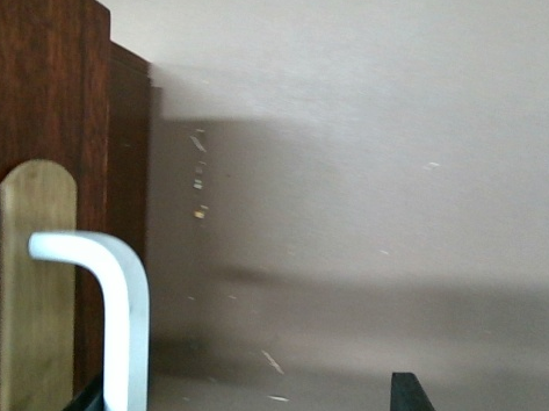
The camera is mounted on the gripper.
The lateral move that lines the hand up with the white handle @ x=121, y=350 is 3.7 cm left.
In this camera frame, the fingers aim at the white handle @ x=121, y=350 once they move up.
